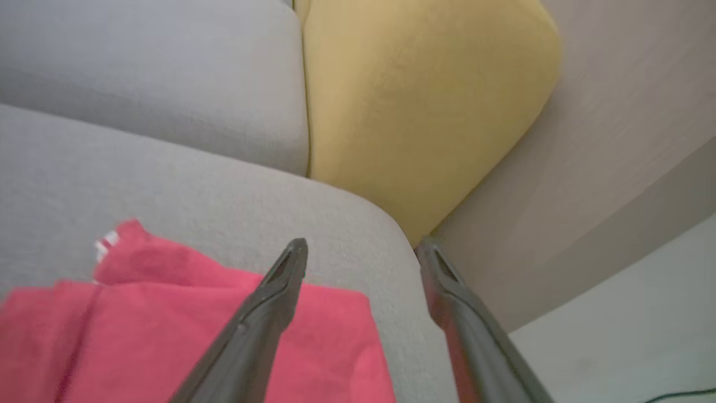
From where the picture was taken, the point at (557, 271) is about 0.46 meters away.
Along the camera's viewing axis, the point at (423, 193) is 0.51 meters out.
In this photo, of the point at (613, 149) and the point at (537, 247), the one closer to the camera is the point at (613, 149).
Measured from the camera, the point at (106, 296) is 0.15 meters away.
The point at (623, 27) lies at roughly 0.39 meters from the camera.
